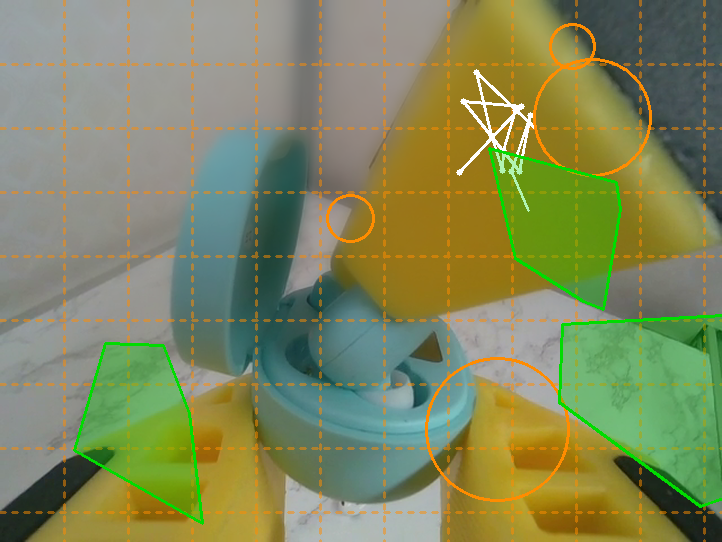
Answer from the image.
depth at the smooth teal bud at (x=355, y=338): 6.7 cm
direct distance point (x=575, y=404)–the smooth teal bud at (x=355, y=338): 50.4 cm
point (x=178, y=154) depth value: 62.8 cm
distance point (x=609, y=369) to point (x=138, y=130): 66.3 cm
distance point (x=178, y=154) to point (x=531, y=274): 66.2 cm
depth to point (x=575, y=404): 48.7 cm
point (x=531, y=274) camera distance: 5.0 cm
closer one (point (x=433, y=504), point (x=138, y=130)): point (x=433, y=504)
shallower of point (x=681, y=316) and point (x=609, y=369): point (x=609, y=369)
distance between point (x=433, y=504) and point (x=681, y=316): 51.4 cm
